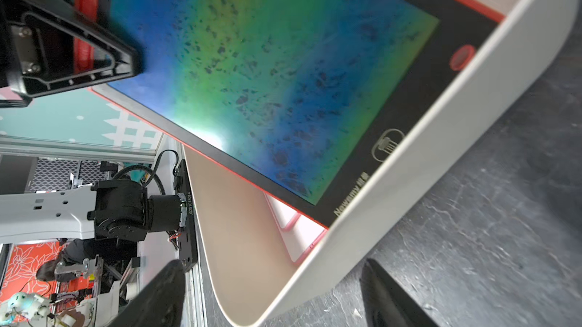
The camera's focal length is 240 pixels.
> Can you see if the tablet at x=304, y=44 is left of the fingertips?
no
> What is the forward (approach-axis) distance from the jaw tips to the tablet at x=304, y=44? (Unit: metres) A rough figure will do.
0.08
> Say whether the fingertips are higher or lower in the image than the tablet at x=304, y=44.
lower
